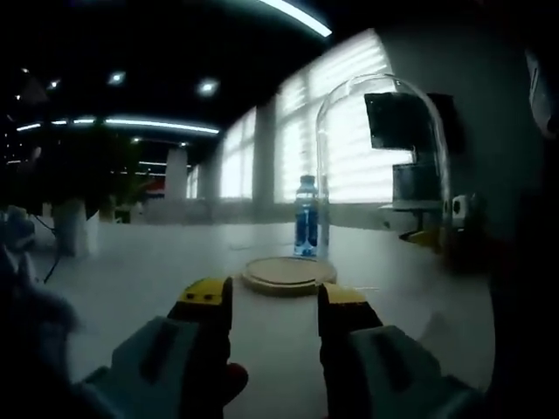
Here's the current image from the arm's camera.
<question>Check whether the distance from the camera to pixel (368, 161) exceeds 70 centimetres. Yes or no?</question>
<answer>yes</answer>
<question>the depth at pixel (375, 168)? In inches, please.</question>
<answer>55.4</answer>
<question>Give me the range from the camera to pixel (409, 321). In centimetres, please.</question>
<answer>14.1</answer>
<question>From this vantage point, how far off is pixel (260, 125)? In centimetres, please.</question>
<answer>316.1</answer>
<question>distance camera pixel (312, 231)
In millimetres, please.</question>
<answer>464</answer>
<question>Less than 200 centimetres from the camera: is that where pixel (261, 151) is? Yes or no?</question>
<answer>no</answer>
